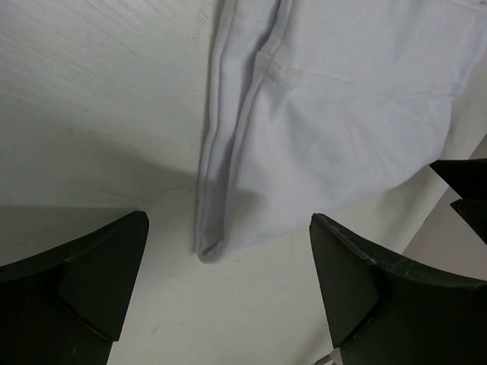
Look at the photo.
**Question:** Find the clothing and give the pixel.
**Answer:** (335, 113)

